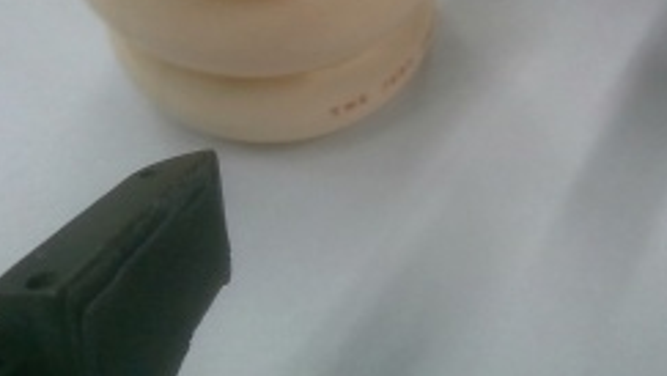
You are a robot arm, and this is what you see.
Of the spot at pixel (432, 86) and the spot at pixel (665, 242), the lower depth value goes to the spot at pixel (665, 242).
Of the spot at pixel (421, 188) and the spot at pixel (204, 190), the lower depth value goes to the spot at pixel (204, 190).
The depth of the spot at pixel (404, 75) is 178 millimetres.
